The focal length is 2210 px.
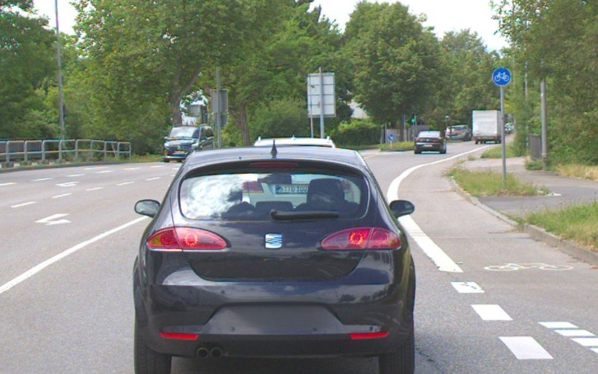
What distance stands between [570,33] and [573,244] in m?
4.45

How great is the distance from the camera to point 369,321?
1248 cm

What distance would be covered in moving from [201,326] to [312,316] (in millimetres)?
632

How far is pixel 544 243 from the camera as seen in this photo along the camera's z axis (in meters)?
29.9

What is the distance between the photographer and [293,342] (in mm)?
12447

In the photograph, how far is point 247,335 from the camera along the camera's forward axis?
12.5m

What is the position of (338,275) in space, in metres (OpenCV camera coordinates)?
(0.23, 0.50, 12.56)

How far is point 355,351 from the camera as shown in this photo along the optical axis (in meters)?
12.5

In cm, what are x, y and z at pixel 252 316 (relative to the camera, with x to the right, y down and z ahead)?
(-27, 73, 1252)

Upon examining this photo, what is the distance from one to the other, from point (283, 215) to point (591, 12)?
13110 millimetres

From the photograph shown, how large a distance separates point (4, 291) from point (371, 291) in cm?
929

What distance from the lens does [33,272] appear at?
24.3m

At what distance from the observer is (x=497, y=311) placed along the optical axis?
19007mm

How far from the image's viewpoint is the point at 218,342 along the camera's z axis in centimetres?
1252

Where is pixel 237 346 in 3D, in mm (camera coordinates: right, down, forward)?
(-351, 899, 12524)

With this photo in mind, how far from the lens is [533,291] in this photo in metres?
21.5
